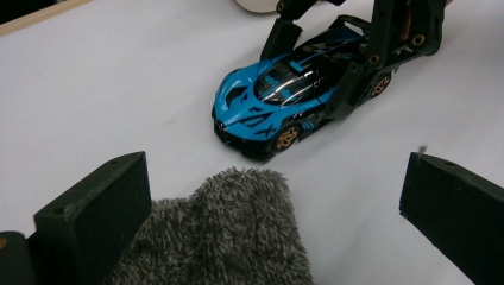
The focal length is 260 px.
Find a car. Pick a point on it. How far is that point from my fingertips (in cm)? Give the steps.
Where the fingertips would meet: pixel (274, 159), depth ≈ 11.4 cm
Car: pixel (273, 94), depth ≈ 17.5 cm
Ahead = object depth - fingertip depth = 17.5 - 11.4 = 6.1 cm
Right of the fingertips ≈ 0.5 cm
Down from the fingertips ≈ -4.0 cm
Distance = sqrt(ahead^2 + right^2 + down^2) = sqrt(6.1^2 + 0.5^2 + (-4.0)^2) = 7.3 cm
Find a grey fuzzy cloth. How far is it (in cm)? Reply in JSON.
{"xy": [218, 238], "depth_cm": 11.5}
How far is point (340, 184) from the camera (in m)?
0.161
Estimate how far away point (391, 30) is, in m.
0.141
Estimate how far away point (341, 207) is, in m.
0.153
